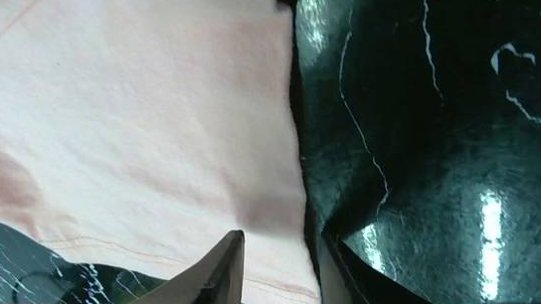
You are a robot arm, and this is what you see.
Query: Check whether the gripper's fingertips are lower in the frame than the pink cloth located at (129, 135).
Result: Yes.
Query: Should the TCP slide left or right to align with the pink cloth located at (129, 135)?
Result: Left.
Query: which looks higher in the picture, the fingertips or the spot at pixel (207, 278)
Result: The fingertips.
